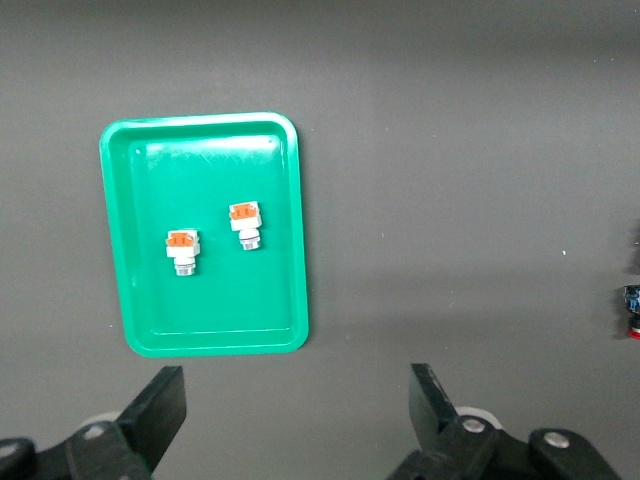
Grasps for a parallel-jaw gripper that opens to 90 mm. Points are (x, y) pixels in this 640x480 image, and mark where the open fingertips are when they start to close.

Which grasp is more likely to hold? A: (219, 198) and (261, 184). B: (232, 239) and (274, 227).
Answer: B

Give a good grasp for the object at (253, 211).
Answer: [[228, 228], [269, 221]]

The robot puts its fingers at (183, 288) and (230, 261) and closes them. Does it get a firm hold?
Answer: No

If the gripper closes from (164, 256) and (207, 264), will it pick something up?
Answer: Yes

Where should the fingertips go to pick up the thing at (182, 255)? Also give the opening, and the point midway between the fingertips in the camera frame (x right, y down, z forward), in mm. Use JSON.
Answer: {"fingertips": [[167, 232], [204, 263]], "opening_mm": 68, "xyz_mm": [-196, 5, 553]}

